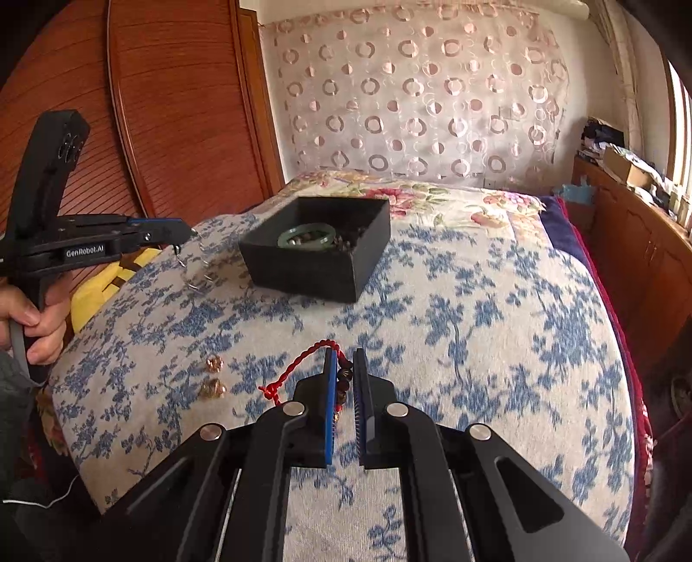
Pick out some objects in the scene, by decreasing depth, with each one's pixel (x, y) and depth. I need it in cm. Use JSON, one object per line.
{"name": "floral blanket", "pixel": [510, 215], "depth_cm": 96.3}
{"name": "green jade bangle", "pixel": [326, 234], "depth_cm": 33.9}
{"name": "black box", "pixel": [333, 274], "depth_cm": 23.6}
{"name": "floral blanket", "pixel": [509, 335], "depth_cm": 19.8}

